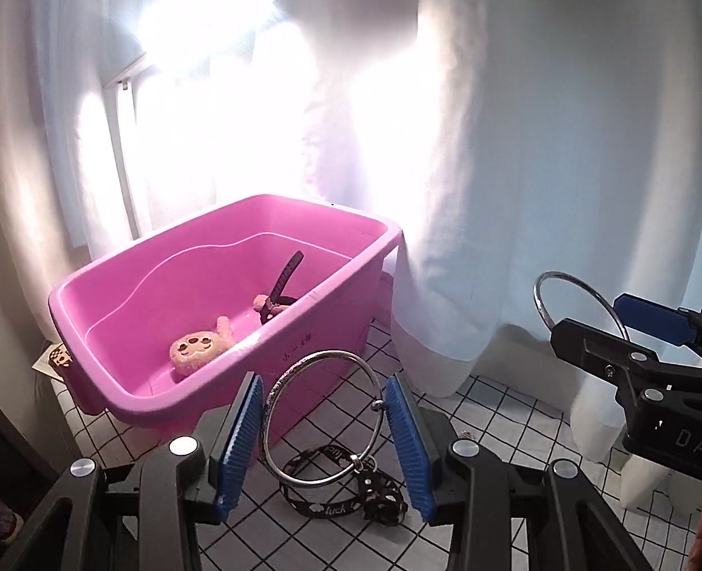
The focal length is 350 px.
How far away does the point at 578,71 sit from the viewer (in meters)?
0.25

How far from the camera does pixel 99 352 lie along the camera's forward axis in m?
0.33

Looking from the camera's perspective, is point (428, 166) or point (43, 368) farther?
point (43, 368)

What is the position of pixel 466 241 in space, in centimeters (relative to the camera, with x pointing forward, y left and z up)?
(32.7, -11.3, 4.3)

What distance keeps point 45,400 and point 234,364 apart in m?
0.65

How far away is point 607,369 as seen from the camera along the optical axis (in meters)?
0.10

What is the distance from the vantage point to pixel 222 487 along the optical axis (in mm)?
65

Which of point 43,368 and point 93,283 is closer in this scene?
point 93,283

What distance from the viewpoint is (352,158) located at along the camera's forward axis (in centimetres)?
46.2

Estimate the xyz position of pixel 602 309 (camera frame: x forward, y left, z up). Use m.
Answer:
(0.318, -0.286, -0.025)

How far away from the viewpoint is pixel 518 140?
0.896ft

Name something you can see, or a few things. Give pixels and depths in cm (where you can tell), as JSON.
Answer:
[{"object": "thin silver bangle", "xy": [332, 352]}, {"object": "black choker", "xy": [342, 507], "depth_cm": 29.1}, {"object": "checked tablecloth", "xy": [484, 414], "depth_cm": 40.3}, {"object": "black strap", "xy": [285, 276], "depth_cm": 46.3}, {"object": "pink bin", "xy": [144, 402], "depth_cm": 17.7}]

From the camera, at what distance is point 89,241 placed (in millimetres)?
460

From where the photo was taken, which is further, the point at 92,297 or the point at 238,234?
the point at 238,234

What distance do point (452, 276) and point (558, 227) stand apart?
14.1cm

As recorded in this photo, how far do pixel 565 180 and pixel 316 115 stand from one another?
309 mm

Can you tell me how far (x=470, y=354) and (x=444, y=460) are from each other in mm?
342

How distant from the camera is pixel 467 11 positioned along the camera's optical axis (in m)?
0.21
